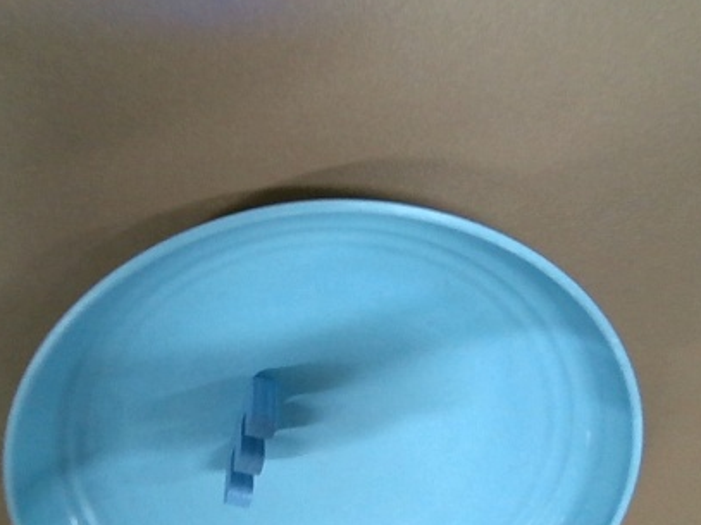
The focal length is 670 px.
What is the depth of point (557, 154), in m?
0.187
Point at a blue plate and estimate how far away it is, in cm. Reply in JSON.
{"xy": [453, 401], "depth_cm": 21.9}
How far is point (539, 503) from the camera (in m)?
0.235
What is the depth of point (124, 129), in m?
0.177
